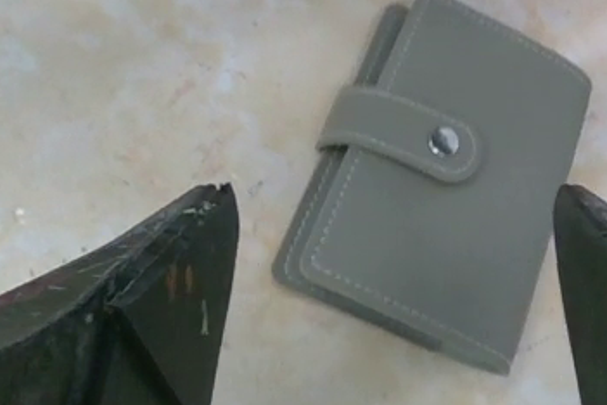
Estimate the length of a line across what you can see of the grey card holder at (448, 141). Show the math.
Physical span ~ 10.6 cm
Edge pixels: (388, 327), (495, 22)
Apparent span = sqrt((495 - 388)**2 + (327 - 22)**2) = 323 px
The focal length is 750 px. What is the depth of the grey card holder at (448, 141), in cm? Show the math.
Distance from the camera = focal length * physical span / apparent span = 750 * 10.6 / 323 = 24.6 cm
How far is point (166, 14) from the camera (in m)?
0.246
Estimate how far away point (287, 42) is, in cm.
25.5
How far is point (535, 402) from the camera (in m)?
0.238
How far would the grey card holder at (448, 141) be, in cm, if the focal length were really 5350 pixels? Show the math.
Distance from the camera = focal length * physical span / apparent span = 5350 * 10.6 / 323 = 175.6 cm
